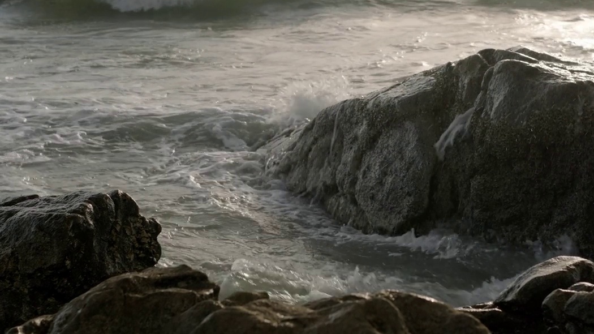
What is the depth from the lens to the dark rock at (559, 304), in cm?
288.5
